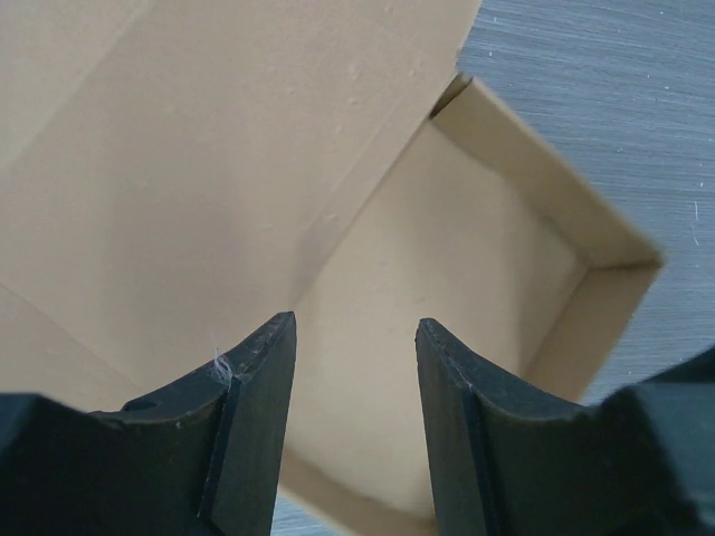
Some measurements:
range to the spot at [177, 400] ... 7.6 centimetres
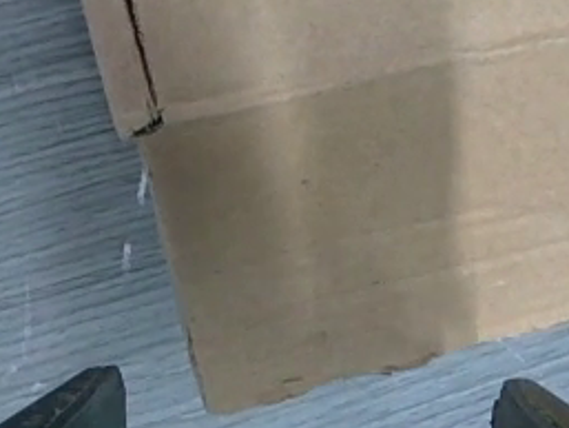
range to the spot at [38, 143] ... 17.9 centimetres
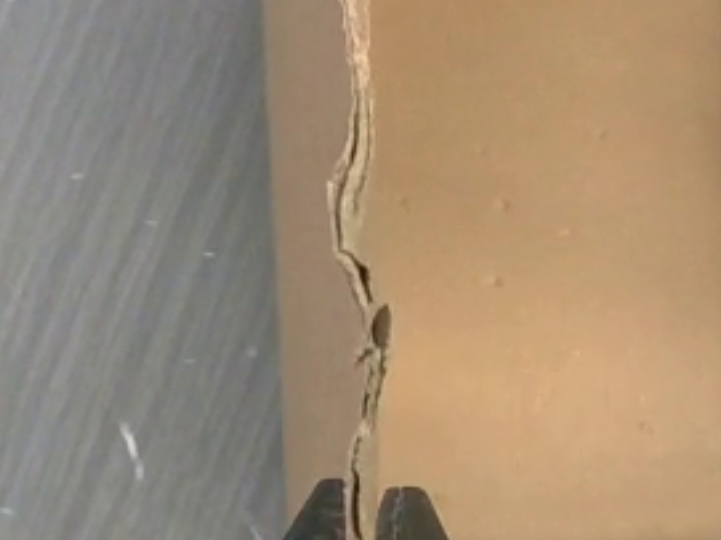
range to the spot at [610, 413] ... 38.2 centimetres
